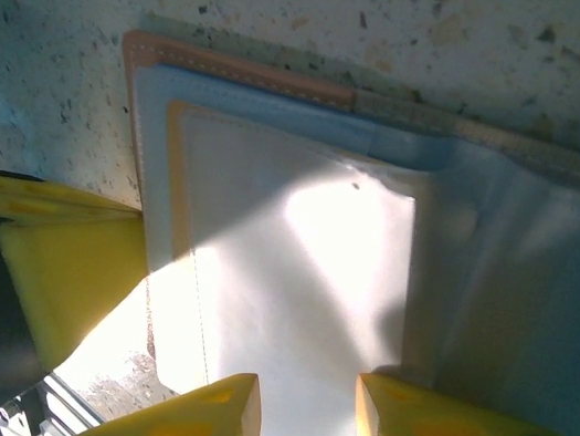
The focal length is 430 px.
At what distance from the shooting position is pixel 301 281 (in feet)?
0.289

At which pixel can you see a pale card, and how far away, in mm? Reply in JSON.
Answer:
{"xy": [301, 297], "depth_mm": 90}

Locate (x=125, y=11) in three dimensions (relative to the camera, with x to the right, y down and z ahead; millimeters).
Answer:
(-38, -47, 101)

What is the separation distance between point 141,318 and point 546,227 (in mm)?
132

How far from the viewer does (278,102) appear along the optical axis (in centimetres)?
8.0

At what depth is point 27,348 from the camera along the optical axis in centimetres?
9.2

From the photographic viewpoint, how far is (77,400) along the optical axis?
0.229 m

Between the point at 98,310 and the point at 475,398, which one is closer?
the point at 475,398

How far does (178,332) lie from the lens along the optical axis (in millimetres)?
123

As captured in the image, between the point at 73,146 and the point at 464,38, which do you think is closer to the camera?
the point at 464,38

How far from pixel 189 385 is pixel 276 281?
0.212 feet

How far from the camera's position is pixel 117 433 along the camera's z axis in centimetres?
6.5

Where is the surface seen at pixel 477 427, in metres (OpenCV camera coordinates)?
(0.029, 0.033, 0.065)

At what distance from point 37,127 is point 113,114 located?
0.043m

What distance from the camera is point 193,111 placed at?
0.090 m

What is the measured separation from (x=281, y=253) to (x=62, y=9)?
3.42 inches

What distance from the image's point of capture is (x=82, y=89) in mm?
122

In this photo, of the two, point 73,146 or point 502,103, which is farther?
point 73,146
